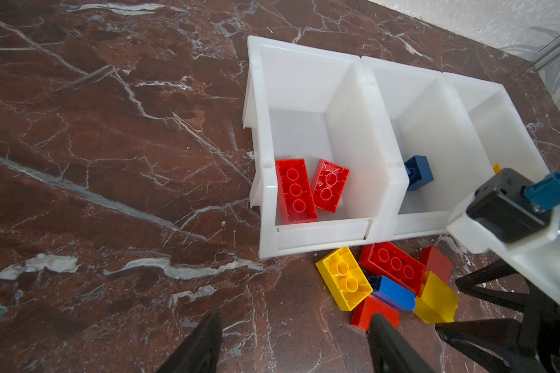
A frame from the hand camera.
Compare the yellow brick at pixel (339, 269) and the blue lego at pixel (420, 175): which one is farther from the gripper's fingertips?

the blue lego

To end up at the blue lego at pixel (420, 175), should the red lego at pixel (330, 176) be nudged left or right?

right

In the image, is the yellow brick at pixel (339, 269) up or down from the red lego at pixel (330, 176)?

down

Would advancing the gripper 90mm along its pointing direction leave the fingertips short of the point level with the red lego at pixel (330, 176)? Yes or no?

yes

